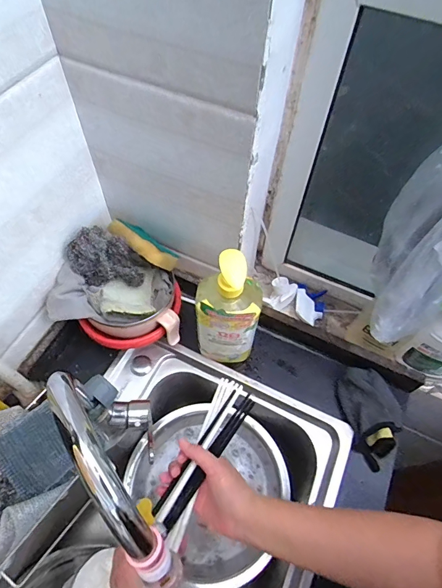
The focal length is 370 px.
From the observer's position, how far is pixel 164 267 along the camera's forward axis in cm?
59.4

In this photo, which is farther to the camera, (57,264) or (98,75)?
(57,264)

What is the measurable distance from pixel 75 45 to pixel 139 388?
50.0cm

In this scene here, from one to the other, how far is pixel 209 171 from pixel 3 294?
0.331 m

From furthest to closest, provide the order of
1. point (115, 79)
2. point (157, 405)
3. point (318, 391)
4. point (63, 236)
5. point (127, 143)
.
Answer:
point (157, 405)
point (318, 391)
point (63, 236)
point (127, 143)
point (115, 79)

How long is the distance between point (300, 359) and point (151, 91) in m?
0.479

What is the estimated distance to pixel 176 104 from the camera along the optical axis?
0.412 meters

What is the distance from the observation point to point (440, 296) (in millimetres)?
497

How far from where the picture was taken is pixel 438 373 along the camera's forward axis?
25.67 inches

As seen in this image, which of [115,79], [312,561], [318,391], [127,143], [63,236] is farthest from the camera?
[318,391]

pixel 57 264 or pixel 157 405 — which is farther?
pixel 157 405

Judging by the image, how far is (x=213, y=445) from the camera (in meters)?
0.466

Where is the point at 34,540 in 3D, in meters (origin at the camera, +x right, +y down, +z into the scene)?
(-0.270, 0.357, 0.539)

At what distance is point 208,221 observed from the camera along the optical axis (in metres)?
0.554

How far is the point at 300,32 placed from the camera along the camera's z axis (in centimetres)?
39.8

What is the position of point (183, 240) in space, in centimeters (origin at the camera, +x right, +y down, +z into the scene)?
(-6.3, -9.0, 62.3)

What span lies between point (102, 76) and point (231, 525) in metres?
0.525

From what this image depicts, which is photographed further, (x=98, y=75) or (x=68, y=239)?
(x=68, y=239)

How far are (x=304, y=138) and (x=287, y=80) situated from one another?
0.271 ft

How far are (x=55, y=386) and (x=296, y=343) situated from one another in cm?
44.7

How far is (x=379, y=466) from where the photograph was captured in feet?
1.927

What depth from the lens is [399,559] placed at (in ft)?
1.142

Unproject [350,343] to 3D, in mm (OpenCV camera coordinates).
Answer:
(225, 87, 649)
